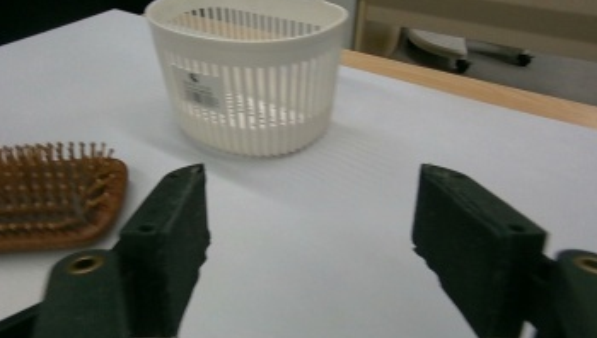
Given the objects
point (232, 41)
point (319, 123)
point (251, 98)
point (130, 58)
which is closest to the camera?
point (232, 41)

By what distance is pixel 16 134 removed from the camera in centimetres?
32.1

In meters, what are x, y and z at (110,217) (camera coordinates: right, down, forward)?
(-0.121, 0.031, 0.229)

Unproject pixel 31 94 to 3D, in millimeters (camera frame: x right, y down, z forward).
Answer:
(-285, -79, 376)

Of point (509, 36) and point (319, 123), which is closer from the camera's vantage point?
point (319, 123)

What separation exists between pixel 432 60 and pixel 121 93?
1.775m

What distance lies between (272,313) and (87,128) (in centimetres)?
25.1

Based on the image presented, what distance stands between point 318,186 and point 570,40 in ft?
4.235

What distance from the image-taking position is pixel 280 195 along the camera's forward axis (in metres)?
0.273

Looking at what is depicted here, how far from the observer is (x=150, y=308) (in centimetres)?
7.2

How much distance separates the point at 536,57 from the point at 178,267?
7.478 ft

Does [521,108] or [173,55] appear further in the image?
[521,108]

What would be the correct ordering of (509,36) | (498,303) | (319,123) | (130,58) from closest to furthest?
(498,303)
(319,123)
(130,58)
(509,36)

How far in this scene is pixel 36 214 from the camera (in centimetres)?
22.0

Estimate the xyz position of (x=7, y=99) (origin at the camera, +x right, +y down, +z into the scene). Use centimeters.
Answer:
(-30.4, -7.2, 36.7)

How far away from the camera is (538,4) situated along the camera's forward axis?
1167 millimetres

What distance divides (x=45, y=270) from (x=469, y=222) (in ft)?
0.782

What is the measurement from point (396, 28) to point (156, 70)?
66.06 inches

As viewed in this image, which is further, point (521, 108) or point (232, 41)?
point (521, 108)

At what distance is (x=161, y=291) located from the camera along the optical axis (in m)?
0.071

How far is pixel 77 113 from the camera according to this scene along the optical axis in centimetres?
35.2

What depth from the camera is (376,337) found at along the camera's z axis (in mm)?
194

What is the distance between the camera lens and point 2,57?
0.449 meters
